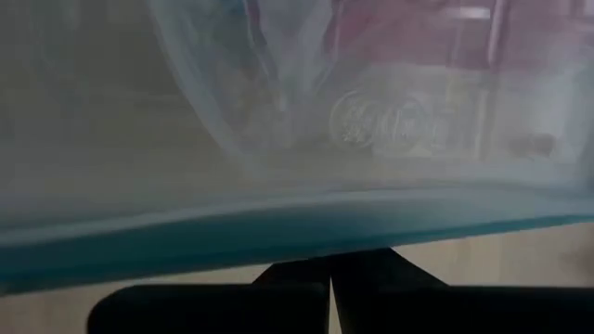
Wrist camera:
deeper object, the point at (422, 280) vs the point at (113, 146): the point at (113, 146)
direct distance the point at (422, 280)–the point at (113, 146): 11.6 cm
real distance the point at (78, 36) to the point at (13, 194): 6.1 cm
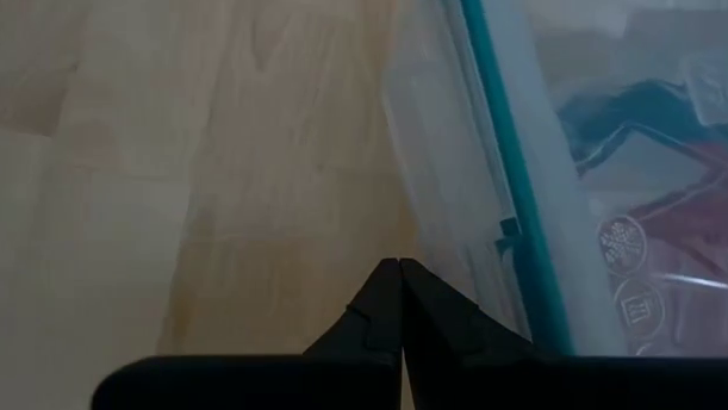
deeper object, the point at (244, 302) vs the point at (391, 329): the point at (244, 302)
direct distance the point at (391, 329)–the point at (33, 366): 10.9 cm
real distance the point at (134, 223) to the point at (244, 302): 4.3 cm
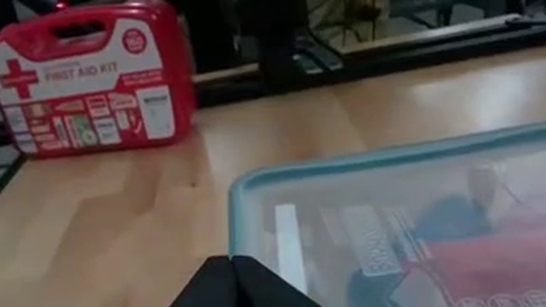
deeper object, the point at (126, 198) vs the point at (429, 96): the point at (429, 96)
direct distance the point at (165, 175)–the point at (180, 73): 14.7 cm
real distance the point at (142, 240) to the point at (18, 231): 14.4 cm
